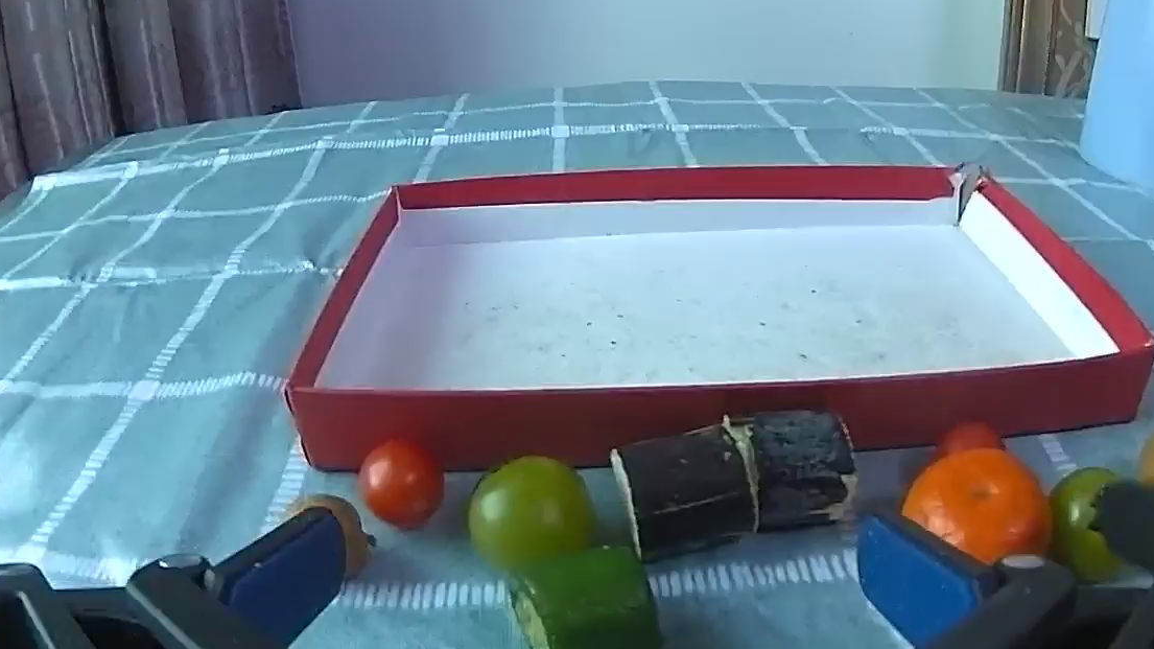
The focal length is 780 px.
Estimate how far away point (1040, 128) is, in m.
0.634
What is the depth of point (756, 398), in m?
0.236
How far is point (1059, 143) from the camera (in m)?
0.592
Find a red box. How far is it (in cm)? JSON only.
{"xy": [667, 298], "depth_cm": 35.1}
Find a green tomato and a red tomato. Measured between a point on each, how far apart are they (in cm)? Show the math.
Green tomato: pixel (528, 510), depth ≈ 20.4 cm
Red tomato: pixel (401, 482), depth ≈ 22.5 cm
Difference in the image plane ≈ 4.1 cm
Depth difference = 22.5 - 20.4 = 2.1 cm
Distance = sqrt(difference in the image plane^2 + depth difference^2) = sqrt(4.1^2 + 2.1^2) = 4.6 cm
